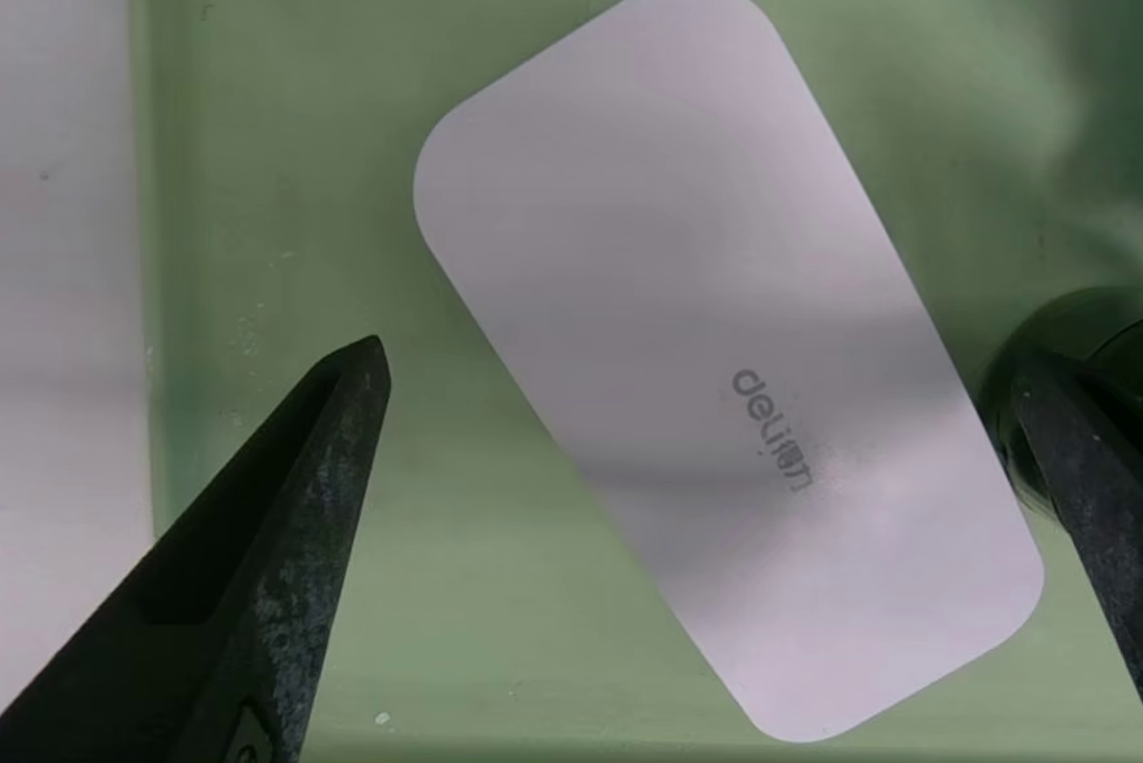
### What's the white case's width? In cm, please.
The breadth of the white case is about 6 centimetres.

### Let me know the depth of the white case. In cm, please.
Measured from the camera, the white case is 13 centimetres away.

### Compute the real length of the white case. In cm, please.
The estimated length of the white case is 13 centimetres.

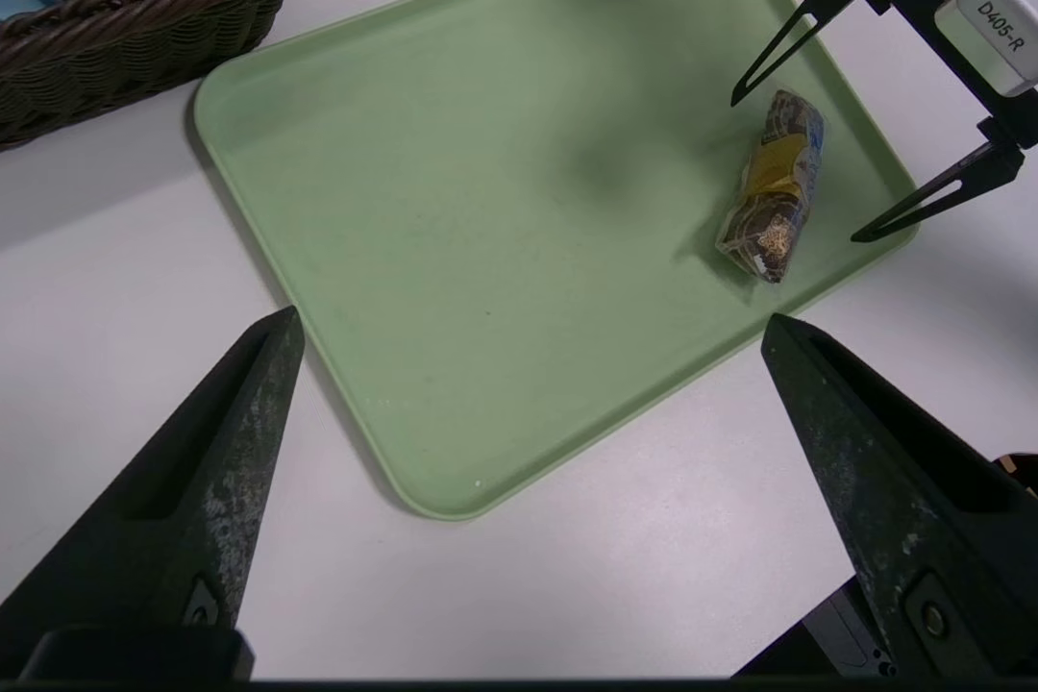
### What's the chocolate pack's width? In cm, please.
The breadth of the chocolate pack is about 4 centimetres.

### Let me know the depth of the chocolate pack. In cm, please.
Measured from the camera, the chocolate pack is 35 centimetres away.

